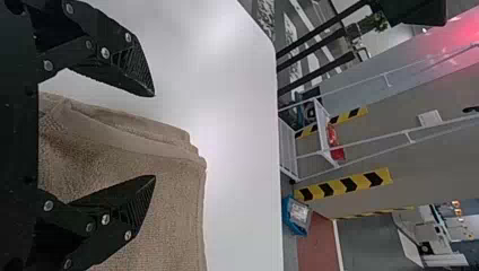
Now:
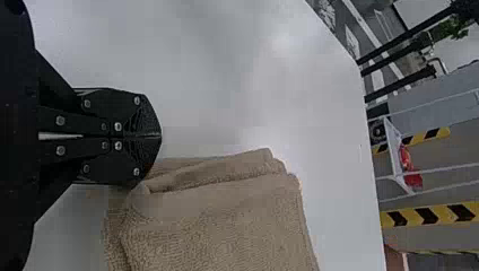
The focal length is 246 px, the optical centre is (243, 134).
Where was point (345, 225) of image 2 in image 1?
[239, 184]
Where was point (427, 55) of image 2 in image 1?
[357, 45]
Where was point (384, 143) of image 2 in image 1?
[315, 123]
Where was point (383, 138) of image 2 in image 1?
[315, 118]
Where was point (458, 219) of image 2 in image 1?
[371, 185]
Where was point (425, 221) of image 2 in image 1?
[347, 190]
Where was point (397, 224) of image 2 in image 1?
[326, 194]
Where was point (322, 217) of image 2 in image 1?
[214, 177]
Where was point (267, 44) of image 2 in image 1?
[162, 13]
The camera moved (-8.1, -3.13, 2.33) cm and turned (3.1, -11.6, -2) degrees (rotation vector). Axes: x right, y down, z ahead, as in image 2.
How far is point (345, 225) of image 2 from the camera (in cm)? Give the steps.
In image 1: (239, 184)
Lens distortion: small
Corrected for the turn = (239, 184) rotated by (-3.1, 11.6, 2) degrees = (288, 200)
Disparity in x = 288 − 345 = -57 px
Pixels from centre = 288 − 243 = 45 px
Depth = (focal length × move right − pixels from centre × move ahead) ÷ disparity = (246 × (-8.1) − 45 × 2.33) ÷ (-57) = (-1992.6 − 104.85) ÷ (-57) = -2097.45 ÷ (-57) = 36.8 cm
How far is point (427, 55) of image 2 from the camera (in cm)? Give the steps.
In image 1: (357, 45)
Lens distortion: small
Corrected for the turn = (357, 45) rotated by (-3.1, 11.6, 2) degrees = (425, 55)
Disparity in x = 425 − 427 = -2 px, too small to triangulate
Estimated depth ≈ 676.6 cm
